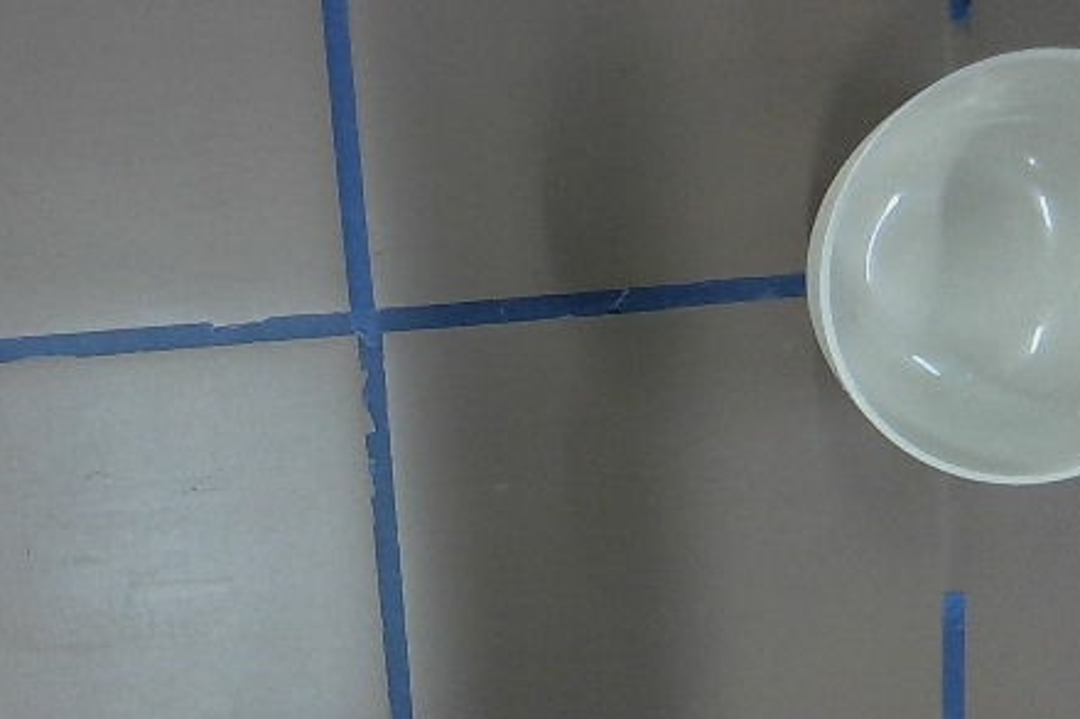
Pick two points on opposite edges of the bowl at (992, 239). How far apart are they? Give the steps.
Real size ≈ 14.6 cm
Edges: (991, 60), (991, 482)
Apparent size = 482 - 60 = 422 px
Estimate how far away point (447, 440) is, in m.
0.472
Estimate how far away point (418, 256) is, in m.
0.459
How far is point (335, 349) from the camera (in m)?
0.465
